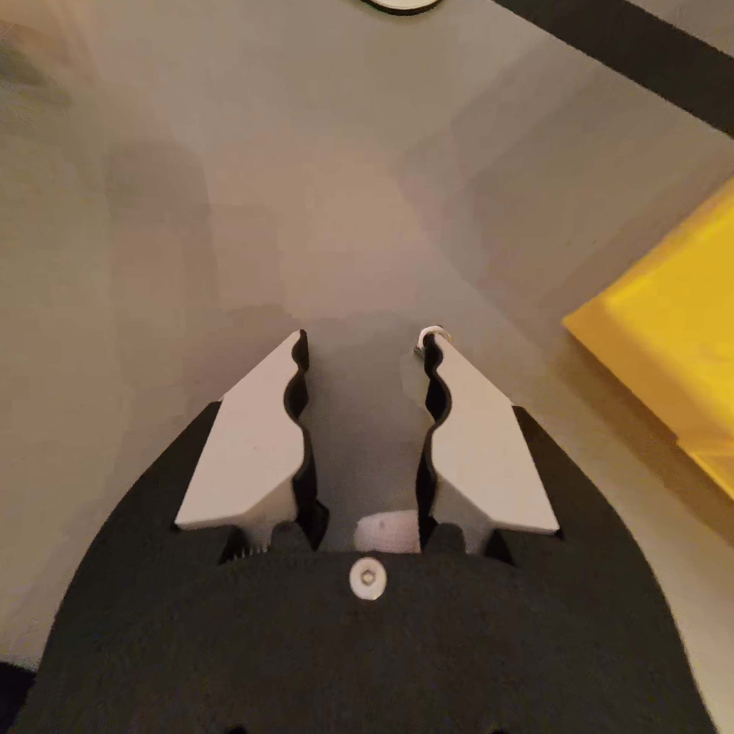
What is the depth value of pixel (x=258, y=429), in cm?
8.2
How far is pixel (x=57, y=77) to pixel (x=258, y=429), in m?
0.279
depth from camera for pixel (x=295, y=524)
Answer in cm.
6.0
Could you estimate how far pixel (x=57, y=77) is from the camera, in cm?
19.2
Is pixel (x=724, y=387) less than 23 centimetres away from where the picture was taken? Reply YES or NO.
YES
